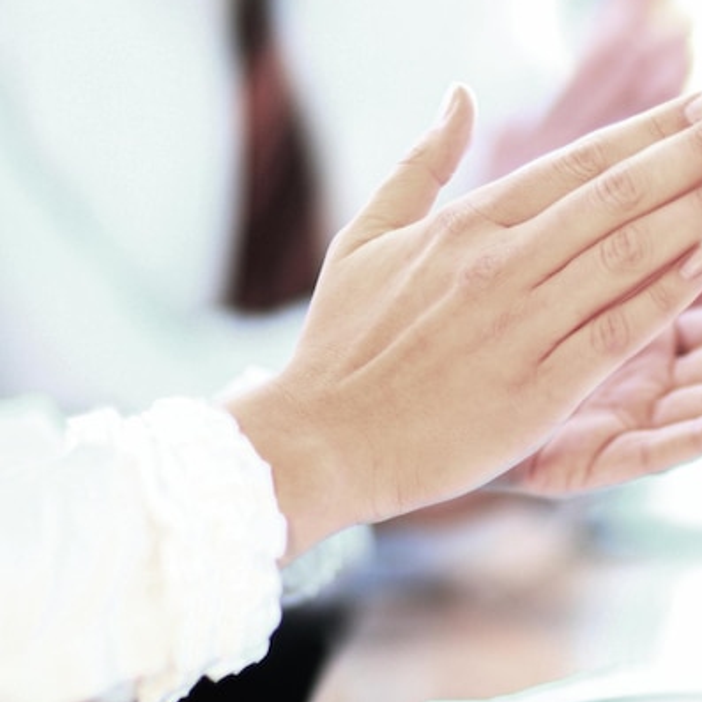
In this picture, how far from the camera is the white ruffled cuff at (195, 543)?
Approx. 57.3 cm.
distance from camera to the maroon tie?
Approx. 115.1 cm.
